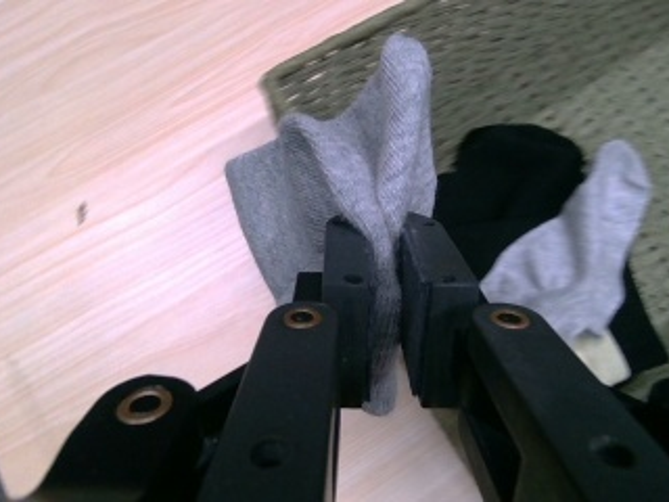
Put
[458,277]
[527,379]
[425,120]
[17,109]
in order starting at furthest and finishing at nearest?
[17,109] → [425,120] → [458,277] → [527,379]

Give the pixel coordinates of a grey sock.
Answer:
(366, 172)

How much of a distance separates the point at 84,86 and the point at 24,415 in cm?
23.4

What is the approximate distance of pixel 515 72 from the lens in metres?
0.337

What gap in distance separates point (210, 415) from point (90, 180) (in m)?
0.310

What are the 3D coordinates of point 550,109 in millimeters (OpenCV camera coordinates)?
(160, -104, 329)

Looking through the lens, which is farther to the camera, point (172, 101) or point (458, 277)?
point (172, 101)

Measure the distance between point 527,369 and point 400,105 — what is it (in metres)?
0.076

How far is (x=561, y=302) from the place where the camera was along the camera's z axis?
0.793ft

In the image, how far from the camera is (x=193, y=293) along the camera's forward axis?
30.4cm

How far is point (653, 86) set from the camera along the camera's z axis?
1.090ft

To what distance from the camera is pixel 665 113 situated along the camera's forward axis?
0.326 meters

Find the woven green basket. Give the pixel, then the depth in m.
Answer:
(492, 42), 0.293 m

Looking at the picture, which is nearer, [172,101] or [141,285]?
[141,285]

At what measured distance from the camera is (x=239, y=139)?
1.089 ft

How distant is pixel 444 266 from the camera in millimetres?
90

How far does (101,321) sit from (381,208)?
255mm

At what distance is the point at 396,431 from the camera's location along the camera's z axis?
0.279 m

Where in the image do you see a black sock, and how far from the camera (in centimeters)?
(515, 172), 28.9 centimeters

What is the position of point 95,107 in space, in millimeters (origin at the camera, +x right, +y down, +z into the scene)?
(-178, -107, 341)
